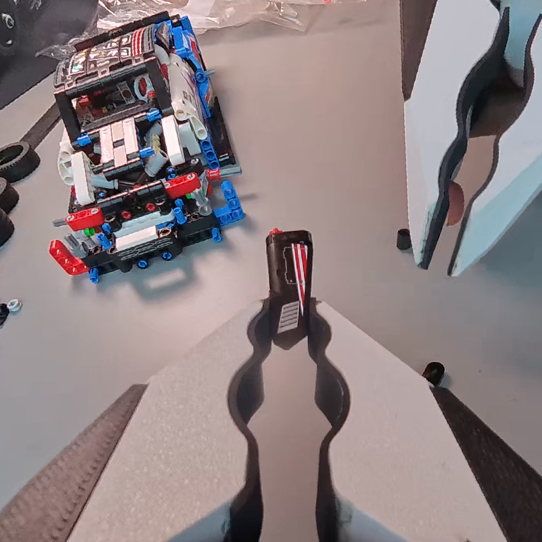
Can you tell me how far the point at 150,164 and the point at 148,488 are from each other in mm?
250

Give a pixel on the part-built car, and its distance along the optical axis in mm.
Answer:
[136, 162], 282 mm

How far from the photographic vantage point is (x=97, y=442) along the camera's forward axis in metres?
0.078

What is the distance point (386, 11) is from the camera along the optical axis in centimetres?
44.8

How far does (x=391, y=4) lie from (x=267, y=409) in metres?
0.420

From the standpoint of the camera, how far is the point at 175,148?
0.288 m

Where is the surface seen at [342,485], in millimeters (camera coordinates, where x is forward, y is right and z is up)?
(68, 12, -36)

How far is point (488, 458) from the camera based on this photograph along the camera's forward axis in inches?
2.85

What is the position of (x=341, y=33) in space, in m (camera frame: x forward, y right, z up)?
(0.439, 0.065, 0.207)

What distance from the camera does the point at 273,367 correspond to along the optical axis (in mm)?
204

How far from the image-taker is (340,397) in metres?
0.091

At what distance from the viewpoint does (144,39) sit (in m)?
0.337

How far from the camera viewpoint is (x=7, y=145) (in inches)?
16.88
